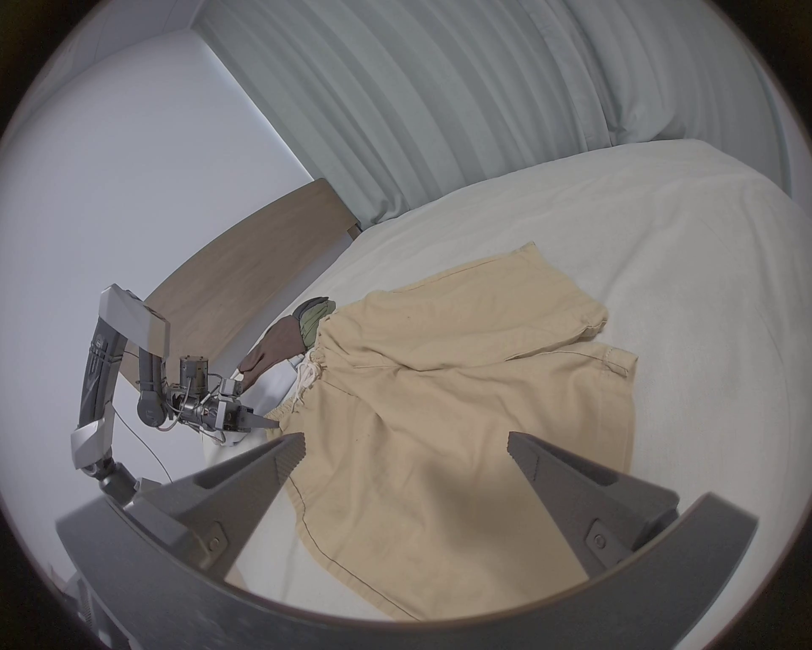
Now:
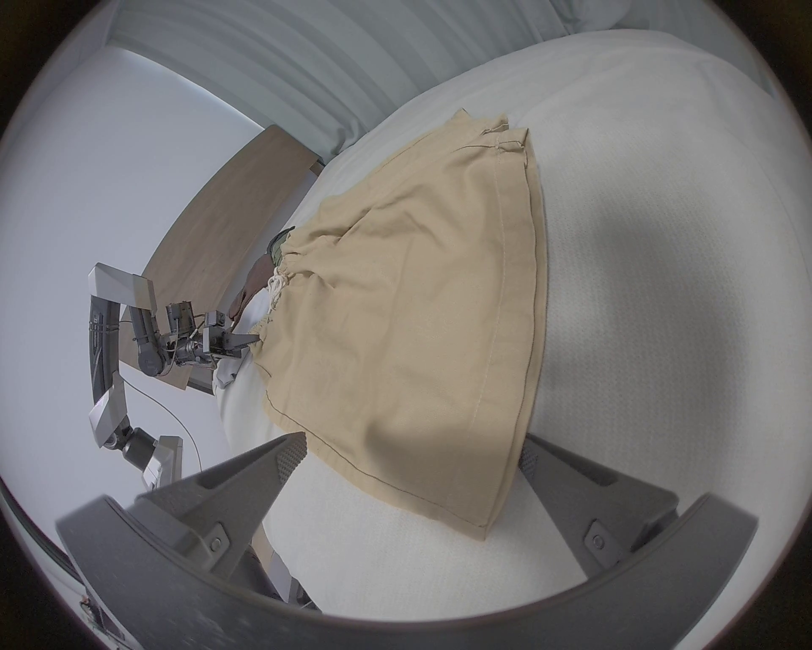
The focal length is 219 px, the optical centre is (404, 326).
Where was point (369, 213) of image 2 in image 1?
[451, 372]
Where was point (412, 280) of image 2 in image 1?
[495, 472]
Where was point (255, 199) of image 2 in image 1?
[289, 247]
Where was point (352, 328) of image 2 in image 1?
[419, 493]
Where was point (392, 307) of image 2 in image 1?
[470, 491]
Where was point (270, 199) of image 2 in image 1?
[304, 251]
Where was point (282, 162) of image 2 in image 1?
[323, 218]
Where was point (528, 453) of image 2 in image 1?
on the gripper
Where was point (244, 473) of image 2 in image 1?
on the gripper
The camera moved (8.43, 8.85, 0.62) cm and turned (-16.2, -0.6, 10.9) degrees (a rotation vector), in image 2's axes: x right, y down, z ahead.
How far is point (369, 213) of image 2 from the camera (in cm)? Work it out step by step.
In image 1: (451, 372)
Lens distortion: too large to triangulate
Estimated depth ≈ 20.4 cm
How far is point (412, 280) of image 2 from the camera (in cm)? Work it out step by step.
In image 1: (495, 472)
Lens distortion: too large to triangulate
Estimated depth ≈ 16.3 cm
